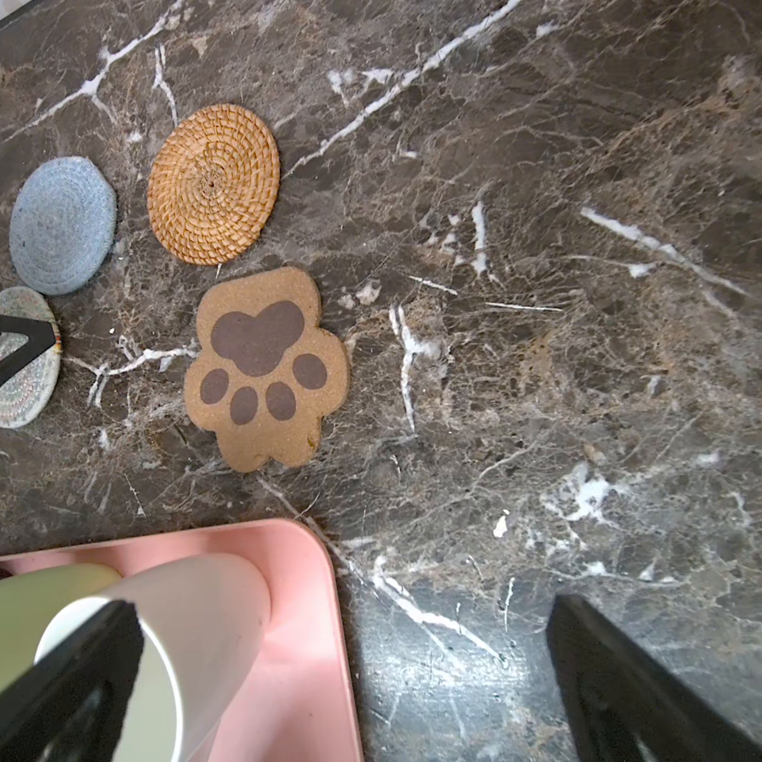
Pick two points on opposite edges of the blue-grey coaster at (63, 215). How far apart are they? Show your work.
True size ≈ 10.4 cm
Opposite edges: (62, 157), (62, 293)
Size in the image = 293 − 157 = 136 px
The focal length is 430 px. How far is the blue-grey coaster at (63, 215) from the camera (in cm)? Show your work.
Depth = focal length × true size / size in the image = 430 × 10.4 / 136 = 32.9 cm
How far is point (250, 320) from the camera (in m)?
0.283
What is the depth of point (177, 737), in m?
0.168
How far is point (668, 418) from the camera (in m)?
0.214
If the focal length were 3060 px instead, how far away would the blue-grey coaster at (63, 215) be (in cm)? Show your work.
Depth = focal length × true size / size in the image = 3060 × 10.4 / 136 = 234.0 cm
